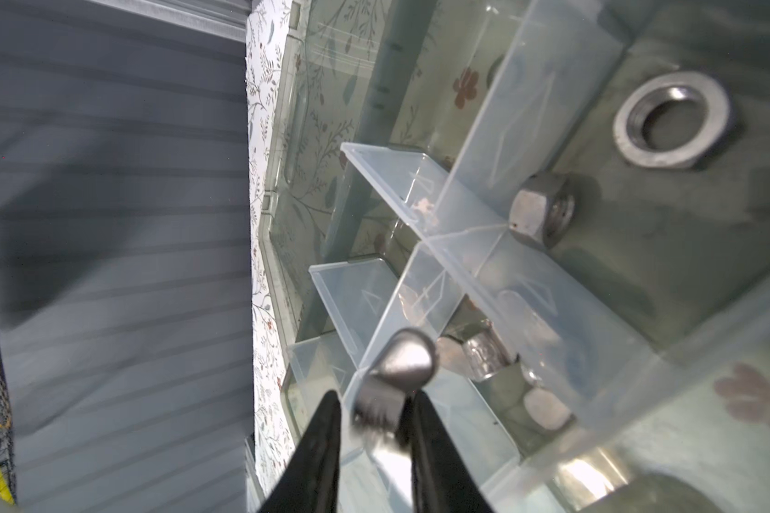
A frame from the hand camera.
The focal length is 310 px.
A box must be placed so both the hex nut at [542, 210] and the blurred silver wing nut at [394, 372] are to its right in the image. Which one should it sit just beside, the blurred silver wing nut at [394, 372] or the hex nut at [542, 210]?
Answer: The blurred silver wing nut.
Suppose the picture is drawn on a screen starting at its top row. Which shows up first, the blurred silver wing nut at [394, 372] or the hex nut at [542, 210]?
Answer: The hex nut.
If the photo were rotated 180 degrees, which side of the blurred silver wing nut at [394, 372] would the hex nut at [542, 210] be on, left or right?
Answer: Left.
